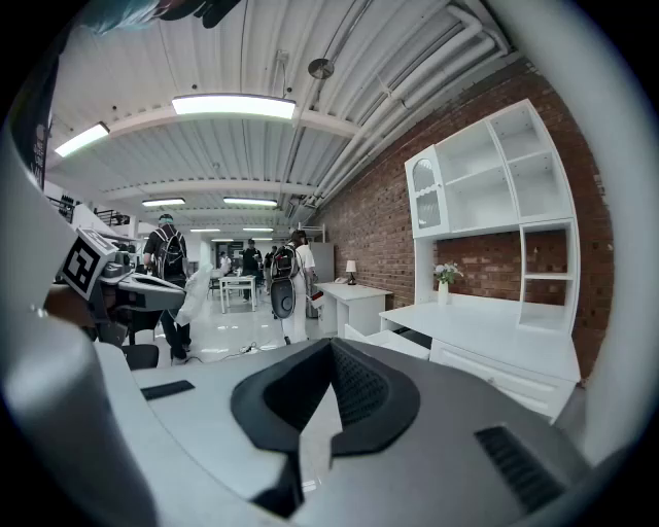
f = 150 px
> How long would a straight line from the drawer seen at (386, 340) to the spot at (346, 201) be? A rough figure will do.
8 ft
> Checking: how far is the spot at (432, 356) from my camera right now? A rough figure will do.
2 ft
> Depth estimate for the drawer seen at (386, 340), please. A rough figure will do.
3 ft
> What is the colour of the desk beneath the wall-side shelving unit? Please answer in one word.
White
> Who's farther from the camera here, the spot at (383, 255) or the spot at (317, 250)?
the spot at (317, 250)
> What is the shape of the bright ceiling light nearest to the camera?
Long and rectangular
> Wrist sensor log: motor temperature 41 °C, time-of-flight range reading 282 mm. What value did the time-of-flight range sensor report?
The time-of-flight range sensor reported 282 mm.
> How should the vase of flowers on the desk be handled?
Grip gently and keep upright
